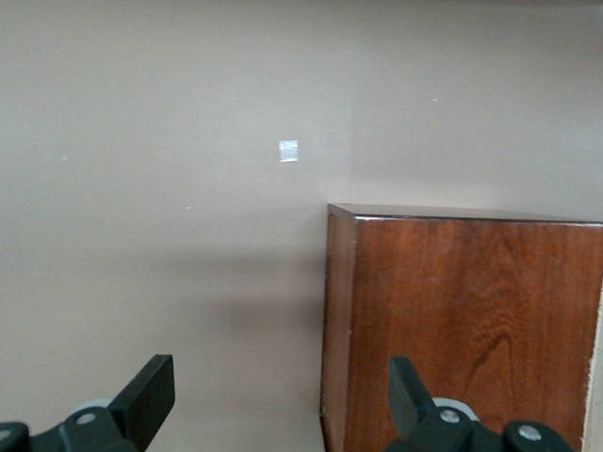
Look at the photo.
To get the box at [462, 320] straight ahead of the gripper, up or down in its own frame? Down
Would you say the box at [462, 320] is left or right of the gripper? Right
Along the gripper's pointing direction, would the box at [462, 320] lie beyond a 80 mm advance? Yes
